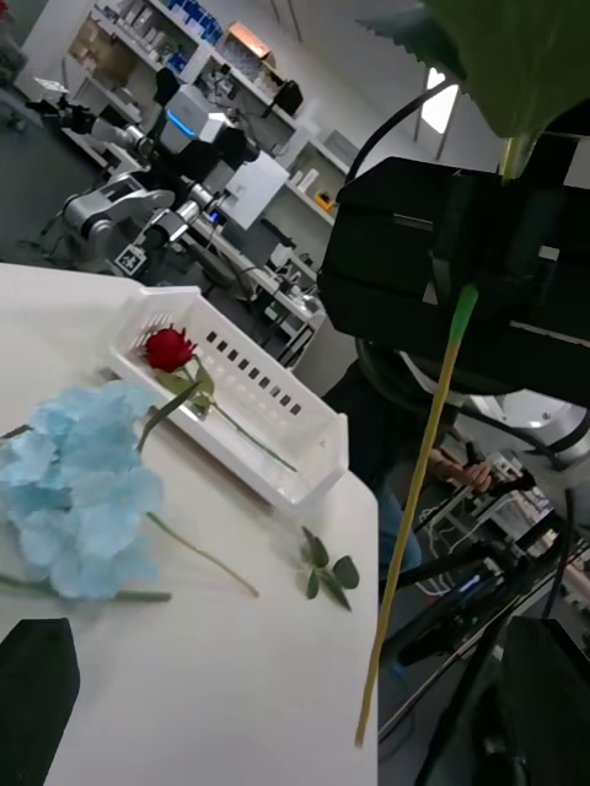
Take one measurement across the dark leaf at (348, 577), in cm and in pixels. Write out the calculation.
Physical size ≈ 4.3 cm
Edges: (340, 560), (354, 589)
Size in pixels = √((354 - 340)² + (589 - 560)²) = 32 px
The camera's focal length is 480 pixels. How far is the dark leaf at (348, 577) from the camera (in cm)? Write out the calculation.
Depth = focal length × physical size / size in pixels = 480 × 4.3 / 32 = 64.5 cm
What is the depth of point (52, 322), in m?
0.657
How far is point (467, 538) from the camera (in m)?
4.125
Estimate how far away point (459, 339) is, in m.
0.139
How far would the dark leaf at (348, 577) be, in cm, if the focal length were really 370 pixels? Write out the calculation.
Depth = focal length × physical size / size in pixels = 370 × 4.3 / 32 = 49.7 cm
